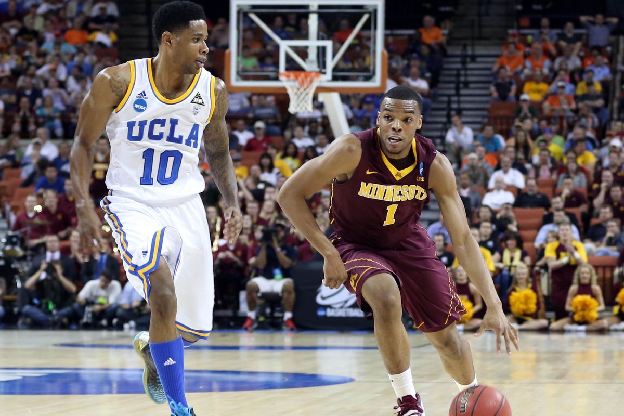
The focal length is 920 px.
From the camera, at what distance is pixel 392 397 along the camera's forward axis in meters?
6.39

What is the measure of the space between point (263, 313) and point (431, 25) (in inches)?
365

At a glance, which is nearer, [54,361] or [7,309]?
[54,361]

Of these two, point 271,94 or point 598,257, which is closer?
point 598,257

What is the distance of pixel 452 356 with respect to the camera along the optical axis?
5.17 m

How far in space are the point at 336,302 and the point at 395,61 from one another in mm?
7434

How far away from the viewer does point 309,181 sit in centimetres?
510

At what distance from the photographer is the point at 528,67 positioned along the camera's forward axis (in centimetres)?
1867

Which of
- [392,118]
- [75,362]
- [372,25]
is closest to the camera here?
[392,118]

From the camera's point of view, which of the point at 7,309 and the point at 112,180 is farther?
the point at 7,309

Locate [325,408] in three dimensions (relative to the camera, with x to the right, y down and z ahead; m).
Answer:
(0.08, 1.28, 5.85)

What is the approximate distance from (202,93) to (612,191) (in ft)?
34.5

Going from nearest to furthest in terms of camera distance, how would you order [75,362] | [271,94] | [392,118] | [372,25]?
[392,118] → [75,362] → [372,25] → [271,94]

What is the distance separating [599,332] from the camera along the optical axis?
13023 mm

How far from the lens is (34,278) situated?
554 inches

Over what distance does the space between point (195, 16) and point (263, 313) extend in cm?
902

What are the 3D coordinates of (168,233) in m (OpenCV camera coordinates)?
(-0.76, 0.14, 4.88)

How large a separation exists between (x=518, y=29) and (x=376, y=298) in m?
17.6

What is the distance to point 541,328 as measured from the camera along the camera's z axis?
13.2 meters

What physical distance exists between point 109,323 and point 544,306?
6.47 metres

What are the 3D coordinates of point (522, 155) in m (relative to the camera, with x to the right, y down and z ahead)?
(3.67, -0.92, 15.97)

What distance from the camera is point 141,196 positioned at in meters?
5.02

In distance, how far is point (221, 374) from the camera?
25.8ft
